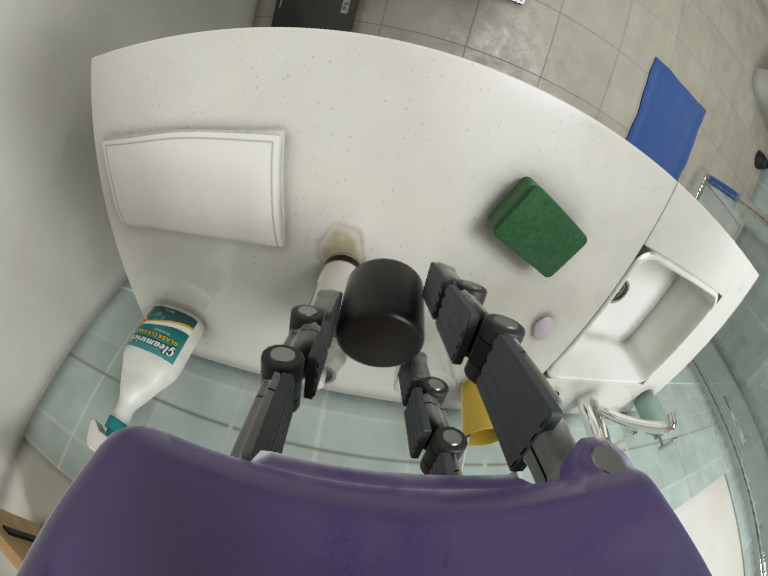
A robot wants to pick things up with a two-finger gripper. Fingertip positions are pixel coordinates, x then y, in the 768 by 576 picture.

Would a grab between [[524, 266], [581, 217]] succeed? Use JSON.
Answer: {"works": true}

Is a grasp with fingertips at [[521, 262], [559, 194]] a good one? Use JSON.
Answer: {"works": true}

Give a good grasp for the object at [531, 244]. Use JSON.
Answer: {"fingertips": [[508, 252], [563, 196]]}

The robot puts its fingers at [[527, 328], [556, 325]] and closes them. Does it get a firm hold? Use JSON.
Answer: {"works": true}

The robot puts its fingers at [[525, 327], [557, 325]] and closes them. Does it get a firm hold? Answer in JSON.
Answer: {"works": true}

